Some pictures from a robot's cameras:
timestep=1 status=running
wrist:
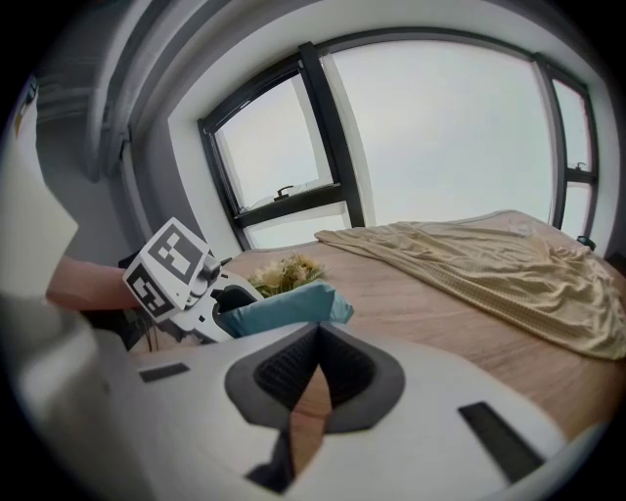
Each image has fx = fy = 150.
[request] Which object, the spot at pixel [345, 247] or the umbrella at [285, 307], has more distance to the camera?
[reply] the spot at pixel [345, 247]
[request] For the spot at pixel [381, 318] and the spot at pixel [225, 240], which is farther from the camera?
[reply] the spot at pixel [225, 240]
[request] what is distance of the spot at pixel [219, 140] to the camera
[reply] roughly 86.5 cm
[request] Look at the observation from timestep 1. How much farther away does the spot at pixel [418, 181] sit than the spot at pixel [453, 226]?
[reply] roughly 31.2 cm
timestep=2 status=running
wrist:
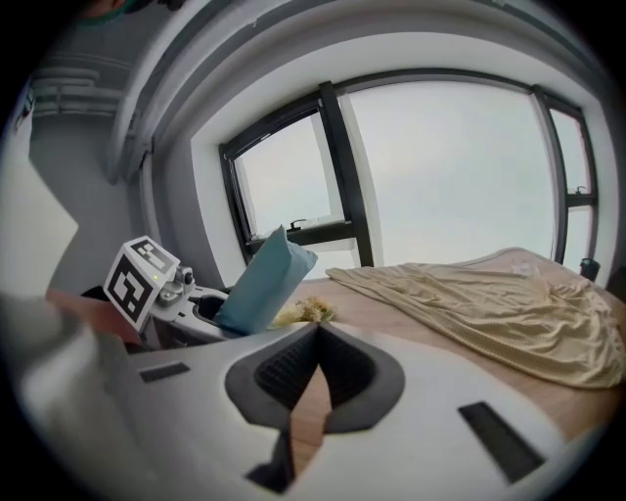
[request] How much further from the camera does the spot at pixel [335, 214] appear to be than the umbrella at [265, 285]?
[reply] roughly 76.5 cm
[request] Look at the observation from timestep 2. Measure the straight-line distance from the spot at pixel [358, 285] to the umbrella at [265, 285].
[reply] roughly 41.0 cm
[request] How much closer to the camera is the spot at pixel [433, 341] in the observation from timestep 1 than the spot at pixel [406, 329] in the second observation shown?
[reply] 11.9 cm
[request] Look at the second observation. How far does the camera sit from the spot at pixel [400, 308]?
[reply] roughly 33.1 cm
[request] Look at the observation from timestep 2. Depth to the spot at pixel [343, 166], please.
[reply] roughly 73.0 cm
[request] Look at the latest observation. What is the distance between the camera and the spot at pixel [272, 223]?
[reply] roughly 110.1 cm
